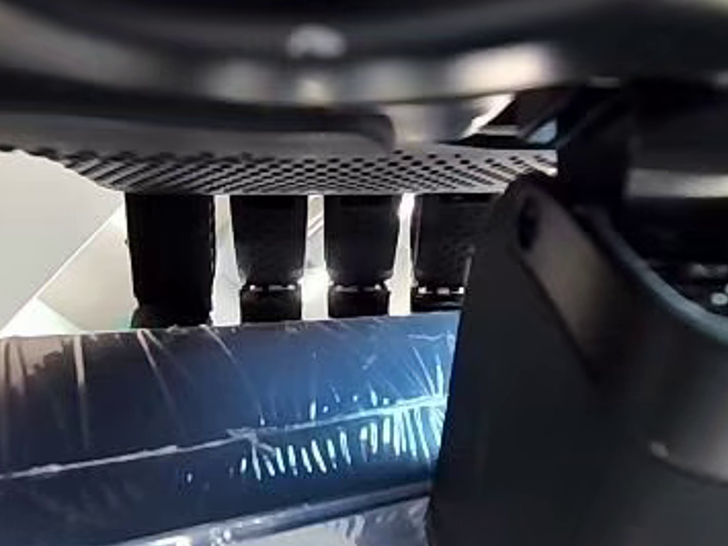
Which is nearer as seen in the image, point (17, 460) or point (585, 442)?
point (585, 442)

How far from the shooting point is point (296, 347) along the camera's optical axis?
4.04 inches

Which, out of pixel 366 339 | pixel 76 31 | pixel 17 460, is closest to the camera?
pixel 76 31

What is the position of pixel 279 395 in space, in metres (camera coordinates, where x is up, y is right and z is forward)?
(-0.019, -0.013, 0.095)

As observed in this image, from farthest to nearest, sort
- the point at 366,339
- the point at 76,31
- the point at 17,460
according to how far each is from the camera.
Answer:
the point at 366,339 > the point at 17,460 > the point at 76,31

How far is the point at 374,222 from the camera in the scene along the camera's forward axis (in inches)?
5.44

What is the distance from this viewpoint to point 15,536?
0.237ft

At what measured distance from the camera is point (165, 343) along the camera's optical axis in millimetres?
95

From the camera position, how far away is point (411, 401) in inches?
3.98

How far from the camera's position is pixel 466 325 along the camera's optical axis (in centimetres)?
7.3

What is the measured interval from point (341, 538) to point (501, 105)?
0.215 feet

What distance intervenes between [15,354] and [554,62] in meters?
0.079

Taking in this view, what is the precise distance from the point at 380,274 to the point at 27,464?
0.087 metres

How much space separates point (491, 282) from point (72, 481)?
0.196 feet

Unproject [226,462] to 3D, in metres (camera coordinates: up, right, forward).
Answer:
(-0.027, -0.020, 0.085)

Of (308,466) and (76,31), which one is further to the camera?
(308,466)

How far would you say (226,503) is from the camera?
8.2 centimetres

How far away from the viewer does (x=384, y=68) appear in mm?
48

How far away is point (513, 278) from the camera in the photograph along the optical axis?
0.207 ft

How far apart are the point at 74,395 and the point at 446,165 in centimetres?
6.2

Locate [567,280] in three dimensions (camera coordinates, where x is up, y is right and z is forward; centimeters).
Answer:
(-0.1, 1.8, 5.5)

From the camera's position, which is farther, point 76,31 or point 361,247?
point 361,247
